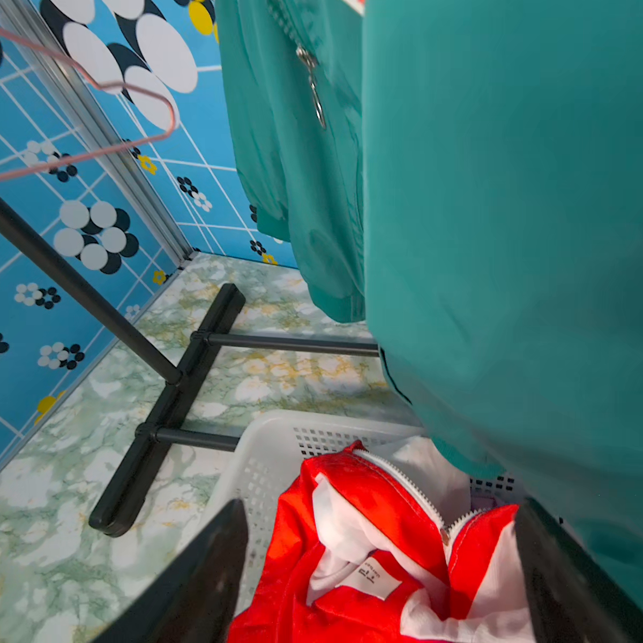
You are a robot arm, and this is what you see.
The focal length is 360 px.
Seen from the wrist camera, the white basket near [285, 436] is offset from the fingertips by 10.6 cm left.
Along the camera's viewing axis, the white basket near [285, 436] is 43.0 cm out.
